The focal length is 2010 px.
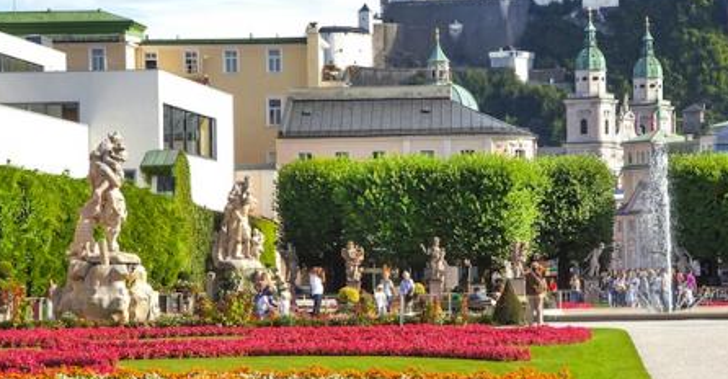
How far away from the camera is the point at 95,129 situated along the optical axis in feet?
249

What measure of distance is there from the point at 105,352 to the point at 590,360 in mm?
7953

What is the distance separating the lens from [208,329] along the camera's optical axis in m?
40.2

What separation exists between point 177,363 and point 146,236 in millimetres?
36234

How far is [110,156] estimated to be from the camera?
43.5 m

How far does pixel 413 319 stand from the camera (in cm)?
4414

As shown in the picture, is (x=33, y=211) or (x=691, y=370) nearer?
(x=691, y=370)

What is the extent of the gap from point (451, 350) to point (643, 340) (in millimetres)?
7038

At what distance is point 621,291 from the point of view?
6874 cm

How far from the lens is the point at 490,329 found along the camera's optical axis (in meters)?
39.9

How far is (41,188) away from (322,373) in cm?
3440

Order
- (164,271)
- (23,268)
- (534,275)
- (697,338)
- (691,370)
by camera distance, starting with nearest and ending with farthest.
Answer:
(691,370) < (697,338) < (534,275) < (23,268) < (164,271)

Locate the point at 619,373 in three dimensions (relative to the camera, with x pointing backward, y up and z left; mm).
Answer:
(-30122, -2760, -3838)

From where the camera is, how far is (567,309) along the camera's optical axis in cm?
6292

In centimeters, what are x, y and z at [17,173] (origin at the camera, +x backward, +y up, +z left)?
(-5873, 45, 1004)

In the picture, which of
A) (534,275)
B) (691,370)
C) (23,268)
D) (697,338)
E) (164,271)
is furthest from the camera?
(164,271)

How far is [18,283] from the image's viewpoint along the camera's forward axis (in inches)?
2092

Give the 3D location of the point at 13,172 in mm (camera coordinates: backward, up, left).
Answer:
(-58704, 493, 10124)

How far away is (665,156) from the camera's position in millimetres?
77345

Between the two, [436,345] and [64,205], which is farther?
[64,205]

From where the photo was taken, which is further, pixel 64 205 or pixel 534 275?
pixel 64 205

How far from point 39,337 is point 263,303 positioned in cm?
1129

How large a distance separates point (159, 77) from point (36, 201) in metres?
17.7
